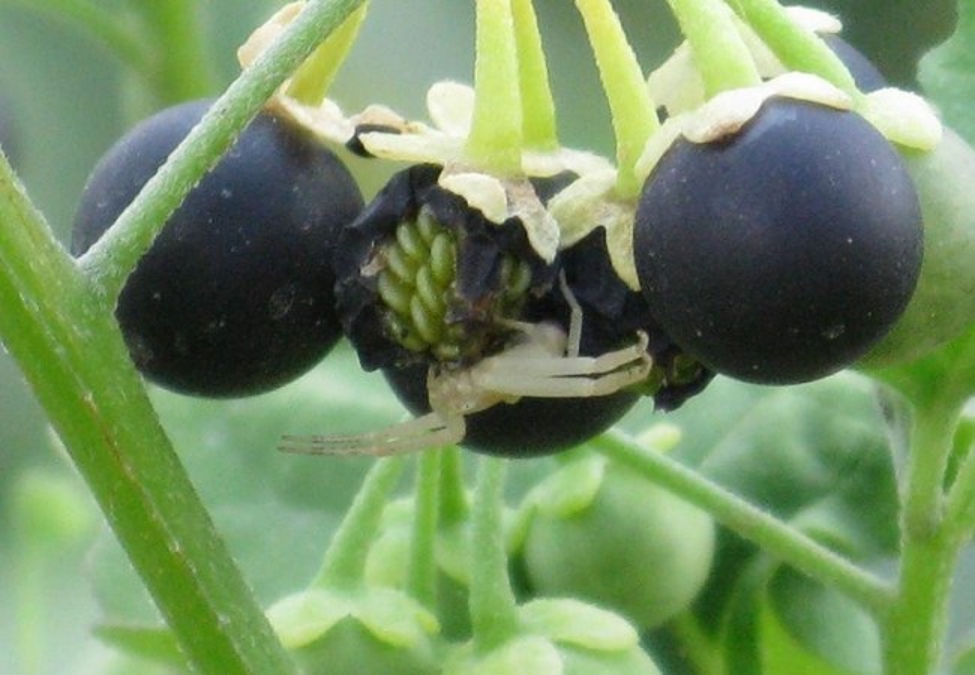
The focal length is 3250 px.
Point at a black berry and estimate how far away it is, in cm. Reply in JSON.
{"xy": [228, 254], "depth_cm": 8.7}
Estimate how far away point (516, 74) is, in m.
0.088
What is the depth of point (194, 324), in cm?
8.8
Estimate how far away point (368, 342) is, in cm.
8.7
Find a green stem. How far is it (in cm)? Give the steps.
Pixel: (752, 521)
Edges: (599, 437), (890, 602)
Apparent span = √((890 − 599)² + (602 − 437)²) = 335 px
Physical span ≈ 1.0 cm
Distance = focal length × physical span ÷ apparent span = 3250 × 1.0 ÷ 335 = 9.7 cm
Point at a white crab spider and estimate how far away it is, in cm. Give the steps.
Pixel: (491, 387)
Edges: (284, 450), (647, 339)
Apparent span = √((647 − 284)² + (450 − 339)²) = 380 px
Physical span ≈ 1.0 cm
Distance = focal length × physical span ÷ apparent span = 3250 × 1.0 ÷ 380 = 8.6 cm
